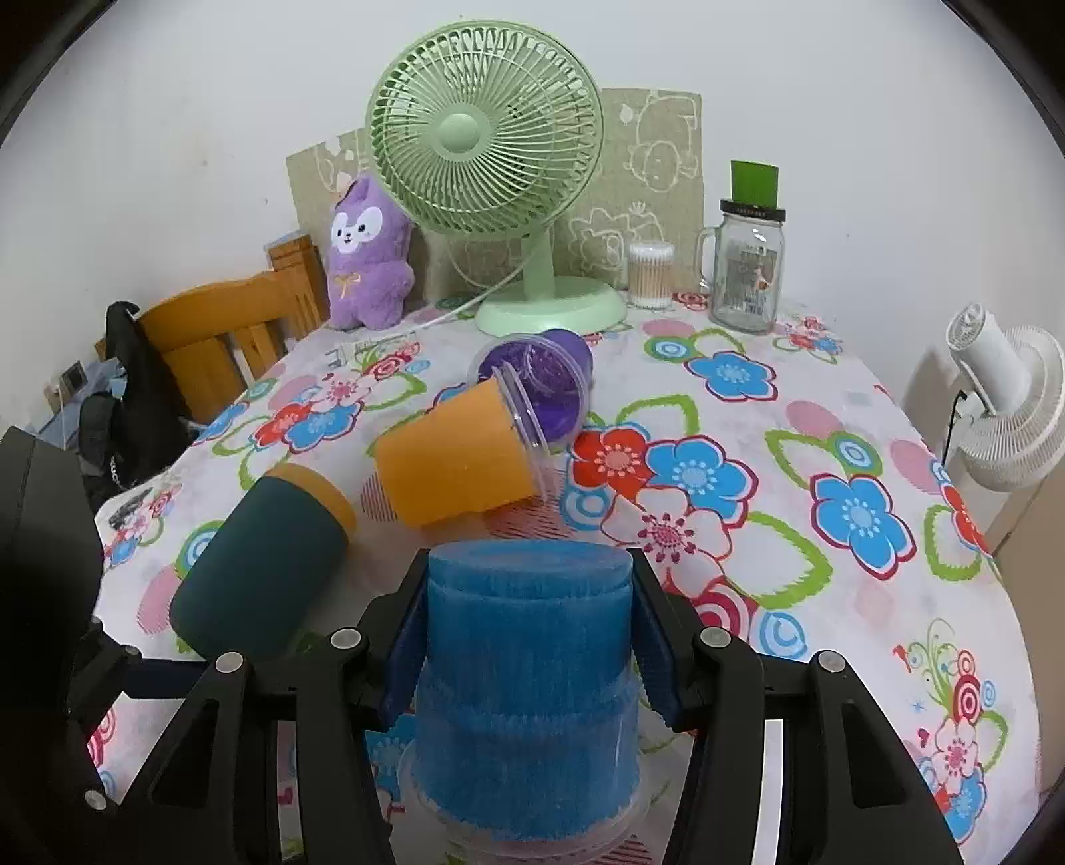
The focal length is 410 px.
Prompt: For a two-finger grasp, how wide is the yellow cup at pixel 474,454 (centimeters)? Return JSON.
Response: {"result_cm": 6.0}

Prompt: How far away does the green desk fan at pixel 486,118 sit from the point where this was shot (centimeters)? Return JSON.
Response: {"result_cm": 24.0}

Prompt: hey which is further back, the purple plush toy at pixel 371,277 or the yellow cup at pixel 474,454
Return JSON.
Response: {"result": "purple plush toy"}

